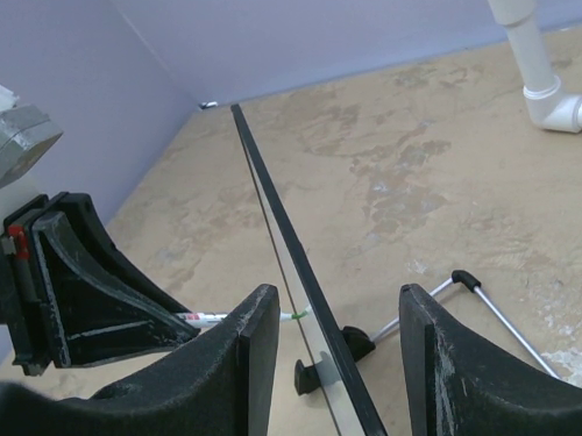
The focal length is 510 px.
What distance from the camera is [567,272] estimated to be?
36.3 centimetres

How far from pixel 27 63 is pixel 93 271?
66.0 cm

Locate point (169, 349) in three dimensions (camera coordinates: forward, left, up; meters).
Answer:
(0.344, 0.080, -0.088)

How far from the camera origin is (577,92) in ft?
1.584

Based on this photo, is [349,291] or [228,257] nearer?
[349,291]

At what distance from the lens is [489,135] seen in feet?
1.687

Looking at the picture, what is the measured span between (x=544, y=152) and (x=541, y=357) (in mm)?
211

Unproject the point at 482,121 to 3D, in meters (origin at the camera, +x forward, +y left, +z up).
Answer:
(0.534, -0.208, 0.105)

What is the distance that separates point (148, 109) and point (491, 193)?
0.725 meters

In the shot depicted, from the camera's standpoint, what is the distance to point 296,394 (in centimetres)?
43.1

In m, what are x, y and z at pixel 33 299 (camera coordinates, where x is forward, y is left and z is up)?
(0.310, 0.150, -0.048)

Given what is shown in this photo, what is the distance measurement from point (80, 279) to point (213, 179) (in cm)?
48.5

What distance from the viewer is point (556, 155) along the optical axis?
0.445 m

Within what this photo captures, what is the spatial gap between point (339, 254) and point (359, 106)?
0.268 m

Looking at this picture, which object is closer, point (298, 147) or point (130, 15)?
point (298, 147)

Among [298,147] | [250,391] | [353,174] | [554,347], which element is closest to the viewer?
[250,391]

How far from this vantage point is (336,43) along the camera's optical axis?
79.1cm

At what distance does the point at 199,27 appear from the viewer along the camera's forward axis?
0.901 metres

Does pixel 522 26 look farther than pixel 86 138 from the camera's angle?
No

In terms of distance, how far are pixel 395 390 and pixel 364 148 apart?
0.328 metres

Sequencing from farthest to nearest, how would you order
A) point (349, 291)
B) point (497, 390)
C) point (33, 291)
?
1. point (349, 291)
2. point (33, 291)
3. point (497, 390)

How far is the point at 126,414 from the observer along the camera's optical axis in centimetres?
4.5

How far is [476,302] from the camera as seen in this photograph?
390 millimetres
